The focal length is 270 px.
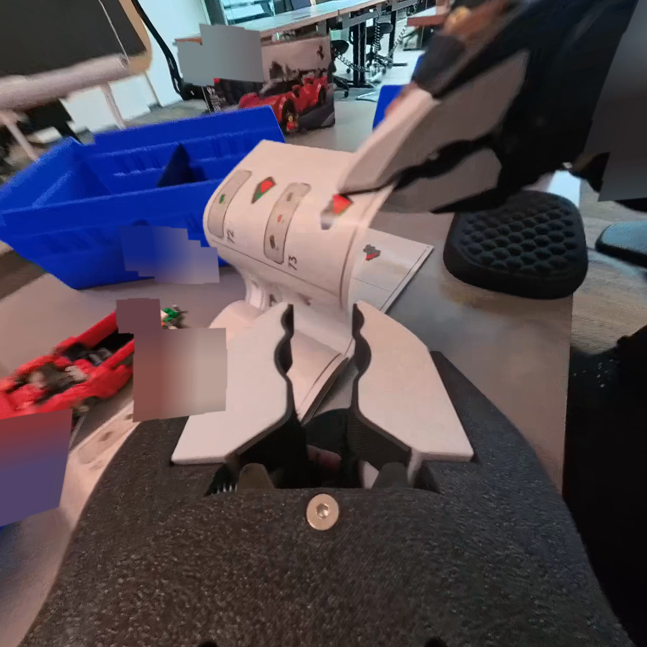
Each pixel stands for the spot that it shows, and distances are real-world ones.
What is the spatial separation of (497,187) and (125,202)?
297mm

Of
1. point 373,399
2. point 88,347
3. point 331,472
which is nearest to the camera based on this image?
point 373,399

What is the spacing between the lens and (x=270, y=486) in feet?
0.186

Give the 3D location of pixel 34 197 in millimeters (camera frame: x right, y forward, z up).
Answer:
(-326, 306, 141)

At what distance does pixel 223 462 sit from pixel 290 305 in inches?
2.86

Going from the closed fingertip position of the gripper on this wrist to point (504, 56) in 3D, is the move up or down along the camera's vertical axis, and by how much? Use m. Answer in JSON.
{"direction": "up", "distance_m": 0.101}

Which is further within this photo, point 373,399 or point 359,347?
point 359,347

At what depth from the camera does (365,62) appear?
3652 mm

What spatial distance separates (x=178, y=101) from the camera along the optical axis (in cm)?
419.2

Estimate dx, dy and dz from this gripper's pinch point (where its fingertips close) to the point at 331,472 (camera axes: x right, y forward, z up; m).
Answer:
(0.005, 0.022, -0.100)

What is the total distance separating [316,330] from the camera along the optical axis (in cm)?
25.2

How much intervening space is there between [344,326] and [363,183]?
5.24 inches

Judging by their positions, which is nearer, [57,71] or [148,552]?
[148,552]

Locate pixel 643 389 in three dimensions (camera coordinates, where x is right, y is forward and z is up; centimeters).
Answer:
(20.1, 17.1, -4.2)

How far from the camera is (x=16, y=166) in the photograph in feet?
7.755

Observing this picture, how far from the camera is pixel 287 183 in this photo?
167mm

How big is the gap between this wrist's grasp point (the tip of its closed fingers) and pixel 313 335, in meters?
0.107

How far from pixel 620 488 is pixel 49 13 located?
72.7cm

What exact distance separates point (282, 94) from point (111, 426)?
0.666 m

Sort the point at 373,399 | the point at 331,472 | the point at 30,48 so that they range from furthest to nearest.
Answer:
the point at 30,48 → the point at 331,472 → the point at 373,399

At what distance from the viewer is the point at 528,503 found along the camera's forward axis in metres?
0.054

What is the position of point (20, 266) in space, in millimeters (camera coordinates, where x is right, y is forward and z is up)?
(-419, 375, 79)

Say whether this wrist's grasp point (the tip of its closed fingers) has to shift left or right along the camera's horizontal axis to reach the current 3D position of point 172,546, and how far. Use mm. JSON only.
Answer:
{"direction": "left", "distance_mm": 25}

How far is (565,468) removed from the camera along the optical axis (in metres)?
0.165

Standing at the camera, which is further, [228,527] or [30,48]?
[30,48]

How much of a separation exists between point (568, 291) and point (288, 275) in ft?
0.825

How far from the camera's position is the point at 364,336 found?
101mm
